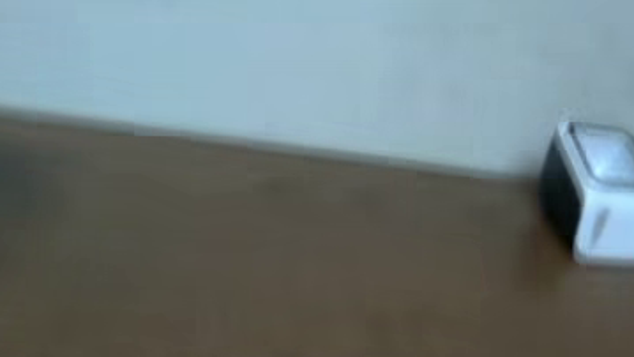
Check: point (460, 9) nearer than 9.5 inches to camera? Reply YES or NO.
NO
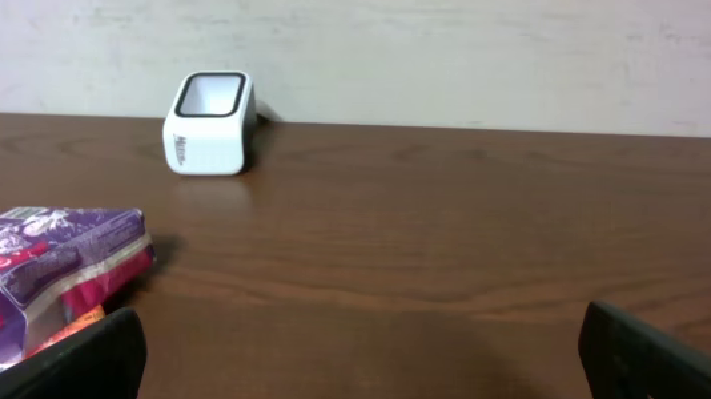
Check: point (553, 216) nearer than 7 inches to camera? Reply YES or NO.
NO
